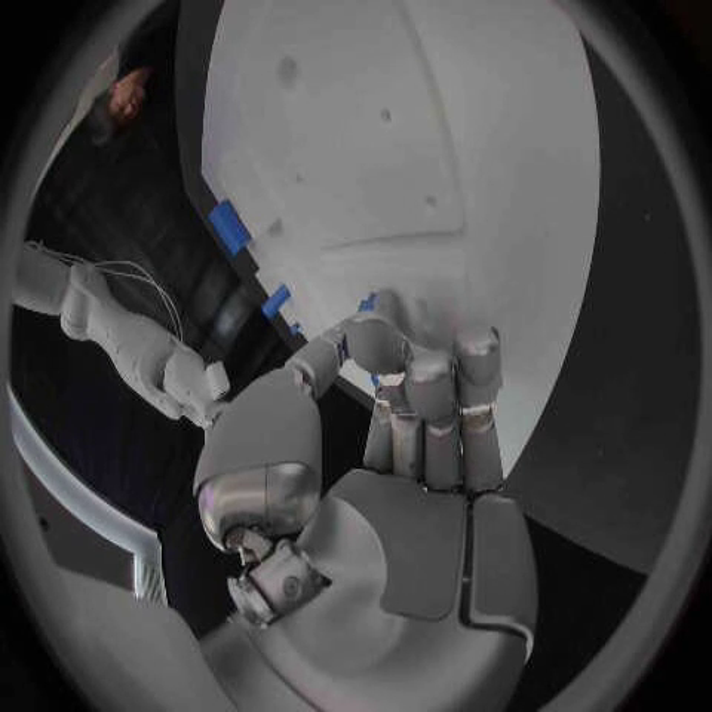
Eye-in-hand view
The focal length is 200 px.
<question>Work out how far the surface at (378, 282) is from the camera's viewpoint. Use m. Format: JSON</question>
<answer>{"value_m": 0.125}</answer>
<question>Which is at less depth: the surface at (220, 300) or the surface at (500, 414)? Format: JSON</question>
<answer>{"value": "surface at (500, 414)"}</answer>
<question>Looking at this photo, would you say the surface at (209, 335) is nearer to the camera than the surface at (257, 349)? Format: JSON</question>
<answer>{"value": true}</answer>
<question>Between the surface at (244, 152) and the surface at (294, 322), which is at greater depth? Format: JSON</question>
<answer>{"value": "surface at (294, 322)"}</answer>
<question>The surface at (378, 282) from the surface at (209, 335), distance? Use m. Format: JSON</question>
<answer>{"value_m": 1.343}</answer>
